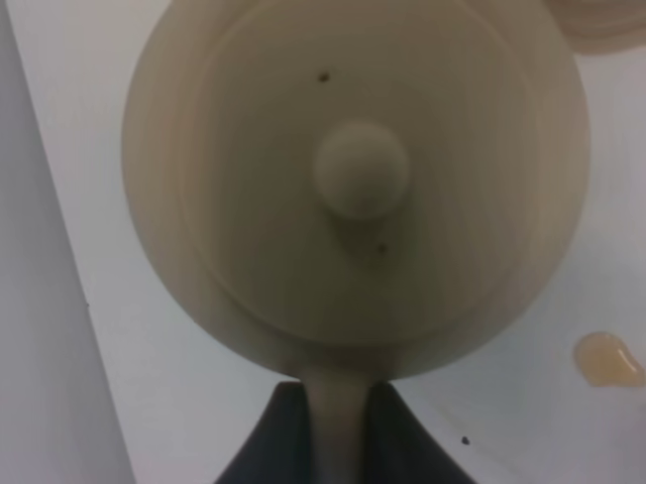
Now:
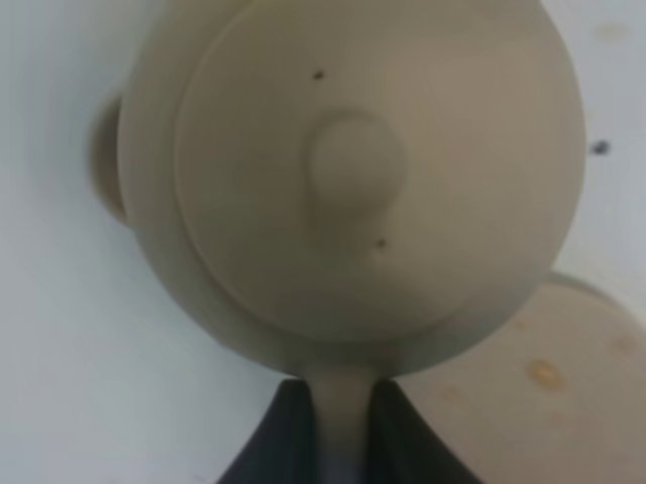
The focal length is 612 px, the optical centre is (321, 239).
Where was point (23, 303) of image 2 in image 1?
[243, 409]
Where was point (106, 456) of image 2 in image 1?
out of view
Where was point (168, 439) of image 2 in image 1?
out of view
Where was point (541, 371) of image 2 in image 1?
out of view
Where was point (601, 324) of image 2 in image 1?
out of view
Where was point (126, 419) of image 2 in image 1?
out of view
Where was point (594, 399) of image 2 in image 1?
out of view
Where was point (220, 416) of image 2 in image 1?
out of view
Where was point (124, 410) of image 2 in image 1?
out of view
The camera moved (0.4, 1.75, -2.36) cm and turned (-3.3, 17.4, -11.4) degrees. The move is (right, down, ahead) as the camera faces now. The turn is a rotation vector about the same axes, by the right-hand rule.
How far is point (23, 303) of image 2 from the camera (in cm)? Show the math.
In image 1: (243, 409)
Lens distortion: small
Without the rotation = (243, 409) rotated by (3.3, -17.4, 11.4) degrees = (11, 347)
Parallax in y = 347 - 303 = 44 px
Pixels from centre = 347 - 239 = 108 px
Depth = (focal length * move down - pixels from centre * move ahead) / parallax = (612 * 1.75 - 108 * (-2.36)) / 44 = (1071 - (-254.88)) / 44 = 1325.88 / 44 = 30.1 cm
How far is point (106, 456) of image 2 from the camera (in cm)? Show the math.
In image 1: out of view, so can't triangulate
Depth by eye ~ 31.8 cm
